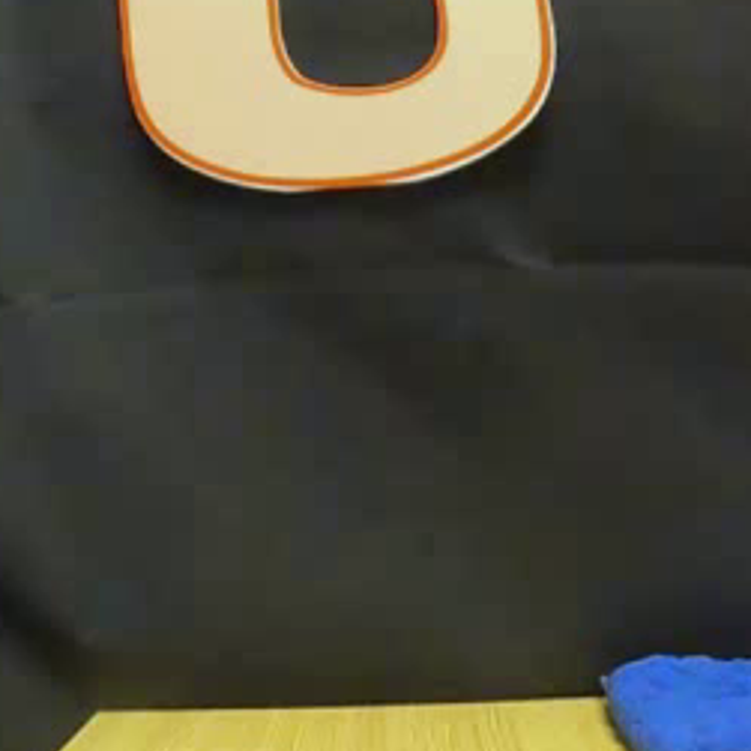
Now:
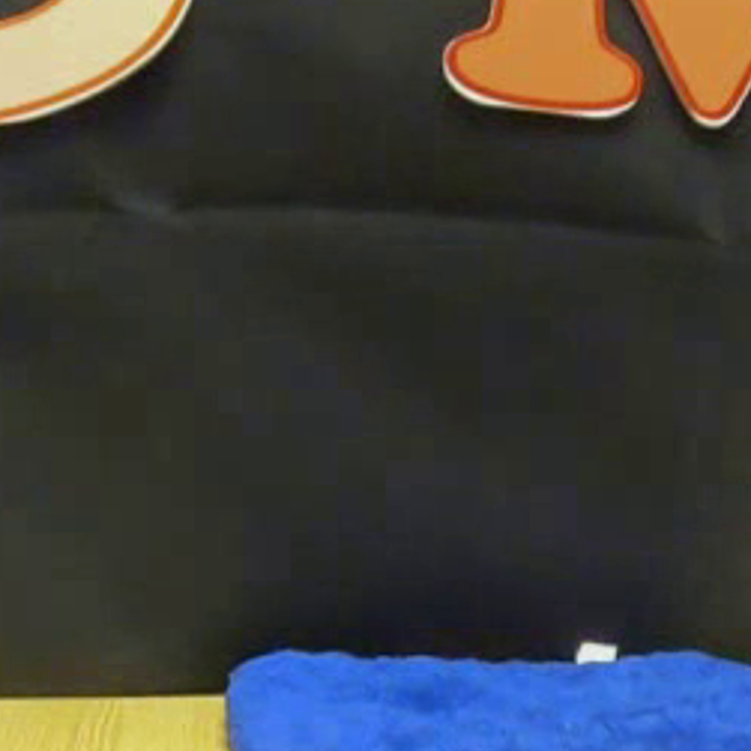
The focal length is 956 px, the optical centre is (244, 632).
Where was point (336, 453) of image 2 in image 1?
[703, 480]
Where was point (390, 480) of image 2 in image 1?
[747, 503]
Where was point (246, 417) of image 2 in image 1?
[627, 449]
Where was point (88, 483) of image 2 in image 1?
[490, 509]
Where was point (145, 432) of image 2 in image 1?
[540, 463]
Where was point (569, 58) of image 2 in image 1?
out of view
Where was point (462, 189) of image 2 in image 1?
out of view
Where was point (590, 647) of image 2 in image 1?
out of view
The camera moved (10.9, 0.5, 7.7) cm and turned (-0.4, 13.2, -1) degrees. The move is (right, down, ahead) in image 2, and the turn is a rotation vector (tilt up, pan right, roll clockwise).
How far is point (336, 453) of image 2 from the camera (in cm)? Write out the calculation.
In image 1: (703, 480)
Lens distortion: too large to triangulate
Depth ≈ 54.0 cm
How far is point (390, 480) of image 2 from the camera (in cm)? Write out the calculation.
In image 1: (747, 503)
Lens distortion: too large to triangulate
Depth ≈ 54.6 cm
